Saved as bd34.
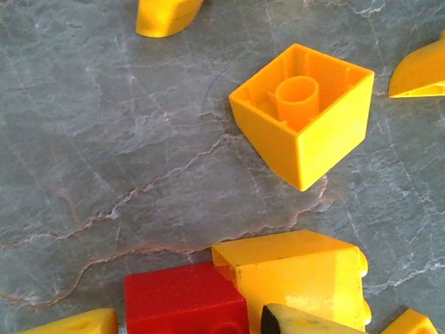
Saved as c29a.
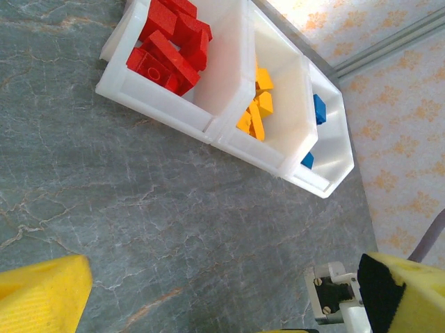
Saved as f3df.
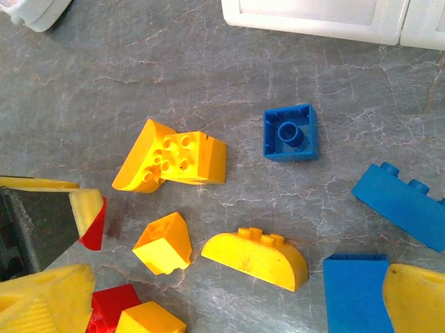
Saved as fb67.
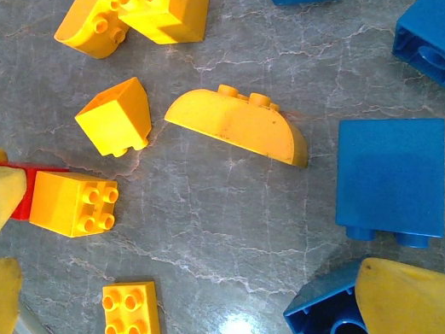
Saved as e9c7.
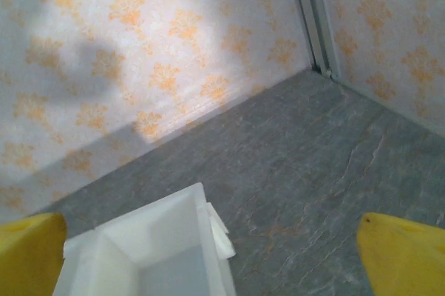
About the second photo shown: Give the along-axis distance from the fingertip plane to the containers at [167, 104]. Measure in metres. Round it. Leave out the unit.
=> 0.17
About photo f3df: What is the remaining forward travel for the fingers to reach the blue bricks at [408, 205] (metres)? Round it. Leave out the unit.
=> 0.05
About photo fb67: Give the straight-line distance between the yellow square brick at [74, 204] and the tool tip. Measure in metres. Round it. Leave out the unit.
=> 0.11
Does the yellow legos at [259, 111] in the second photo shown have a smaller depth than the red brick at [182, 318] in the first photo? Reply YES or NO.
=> NO.
